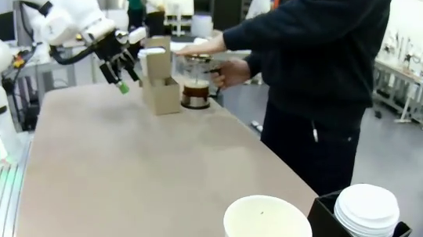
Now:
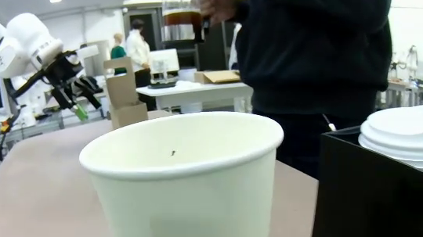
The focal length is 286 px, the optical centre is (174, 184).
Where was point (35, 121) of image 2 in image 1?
[49, 58]
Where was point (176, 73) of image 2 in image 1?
[190, 18]
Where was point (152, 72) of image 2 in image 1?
[166, 14]
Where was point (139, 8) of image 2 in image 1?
out of view
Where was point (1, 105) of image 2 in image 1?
[13, 38]
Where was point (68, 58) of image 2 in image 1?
[119, 39]
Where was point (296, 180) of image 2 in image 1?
[295, 185]
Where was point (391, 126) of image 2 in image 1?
[356, 207]
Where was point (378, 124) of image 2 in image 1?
[348, 202]
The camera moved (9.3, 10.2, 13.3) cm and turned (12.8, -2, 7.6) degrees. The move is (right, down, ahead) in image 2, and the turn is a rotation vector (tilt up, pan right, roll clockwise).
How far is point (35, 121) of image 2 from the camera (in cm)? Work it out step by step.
Same point in image 1: (49, 58)
Lens distortion: too large to triangulate
Depth by eye ≈ 222.2 cm
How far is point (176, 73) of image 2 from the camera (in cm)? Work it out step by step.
Same point in image 1: (190, 18)
Lens distortion: too large to triangulate
Depth by eye ≈ 542.8 cm
